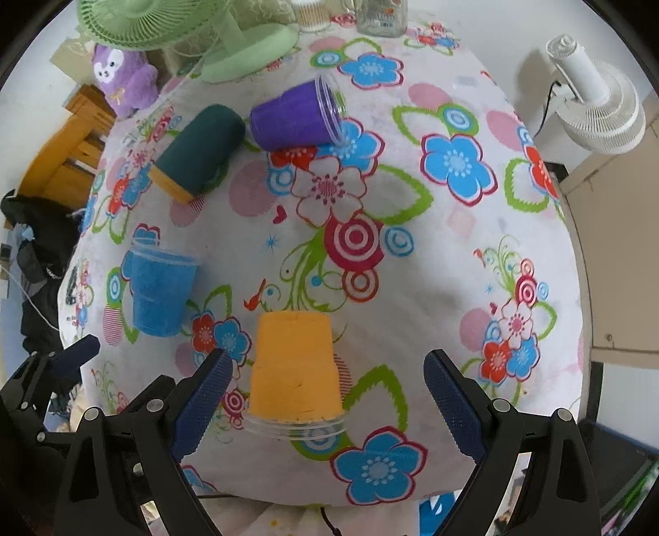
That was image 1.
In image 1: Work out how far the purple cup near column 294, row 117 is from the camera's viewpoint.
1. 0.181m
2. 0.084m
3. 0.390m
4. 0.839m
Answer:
1
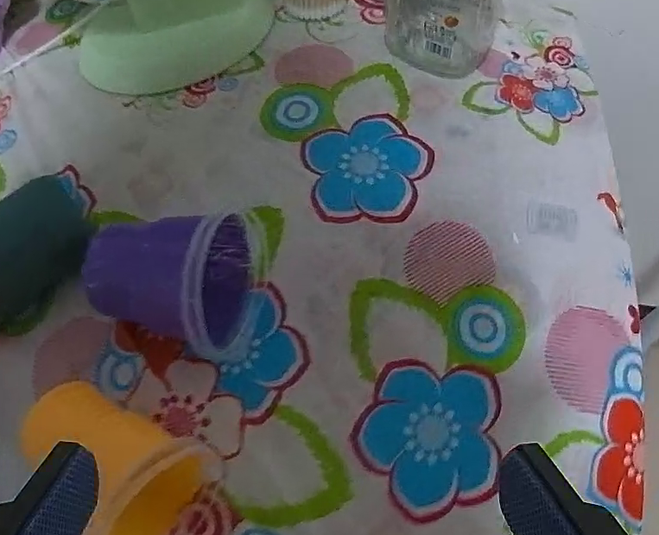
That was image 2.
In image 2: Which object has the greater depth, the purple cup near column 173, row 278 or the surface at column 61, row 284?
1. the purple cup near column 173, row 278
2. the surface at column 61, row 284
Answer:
2
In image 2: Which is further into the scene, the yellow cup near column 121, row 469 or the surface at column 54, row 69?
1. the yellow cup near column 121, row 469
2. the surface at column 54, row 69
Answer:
2
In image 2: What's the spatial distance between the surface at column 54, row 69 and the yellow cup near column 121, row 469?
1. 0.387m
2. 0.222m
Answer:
1
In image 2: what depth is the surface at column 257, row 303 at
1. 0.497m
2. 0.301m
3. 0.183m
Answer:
2
